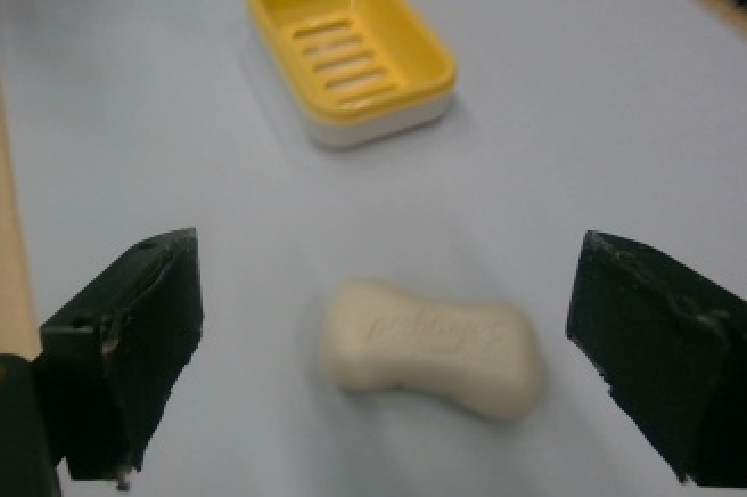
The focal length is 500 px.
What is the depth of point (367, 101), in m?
0.262
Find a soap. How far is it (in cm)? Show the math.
Location: (449, 349)
Endpoints: (323, 327), (540, 368)
Span in pixels = √((540 − 323)² + (368 − 327)²) = 221 px
Physical span ≈ 9.0 cm
Distance = focal length × physical span / span in pixels = 500 × 9.0 / 221 = 20.4 cm
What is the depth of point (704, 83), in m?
0.337
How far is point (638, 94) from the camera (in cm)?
32.8
